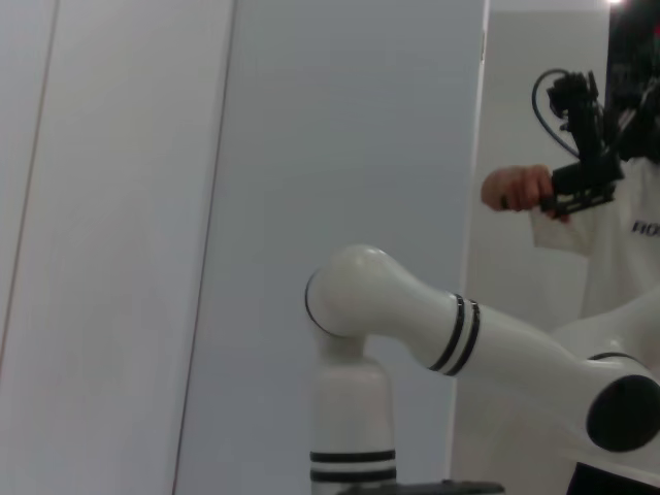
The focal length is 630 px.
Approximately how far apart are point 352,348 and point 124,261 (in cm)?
33.7

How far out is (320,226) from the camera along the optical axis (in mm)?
921

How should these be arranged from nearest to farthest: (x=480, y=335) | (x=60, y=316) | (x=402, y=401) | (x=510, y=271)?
(x=480, y=335), (x=60, y=316), (x=402, y=401), (x=510, y=271)

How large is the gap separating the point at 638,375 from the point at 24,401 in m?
0.54

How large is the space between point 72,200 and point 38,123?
89 millimetres

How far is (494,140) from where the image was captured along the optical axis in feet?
6.20

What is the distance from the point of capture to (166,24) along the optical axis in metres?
0.81

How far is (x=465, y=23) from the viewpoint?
912mm

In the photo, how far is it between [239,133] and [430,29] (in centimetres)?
32.2

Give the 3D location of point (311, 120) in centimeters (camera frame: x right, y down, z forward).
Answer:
(-1.7, -19.6, 94.6)

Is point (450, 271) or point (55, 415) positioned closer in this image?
point (55, 415)

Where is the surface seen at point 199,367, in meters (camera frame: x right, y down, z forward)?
(-0.183, 0.175, 0.934)

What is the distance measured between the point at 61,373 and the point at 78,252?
0.417 feet

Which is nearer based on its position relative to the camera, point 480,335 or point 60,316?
point 480,335

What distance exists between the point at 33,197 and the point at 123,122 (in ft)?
0.57

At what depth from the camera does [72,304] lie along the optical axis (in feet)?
2.19

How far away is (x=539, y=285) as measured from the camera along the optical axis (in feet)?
5.74

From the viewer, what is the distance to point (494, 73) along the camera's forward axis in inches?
75.91

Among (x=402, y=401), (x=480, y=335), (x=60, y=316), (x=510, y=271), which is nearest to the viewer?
(x=480, y=335)

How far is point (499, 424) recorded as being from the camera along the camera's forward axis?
1832 mm

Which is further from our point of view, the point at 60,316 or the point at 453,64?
the point at 453,64

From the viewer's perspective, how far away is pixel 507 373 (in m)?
0.51

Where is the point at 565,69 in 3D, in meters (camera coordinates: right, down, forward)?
(0.715, -0.533, 1.870)
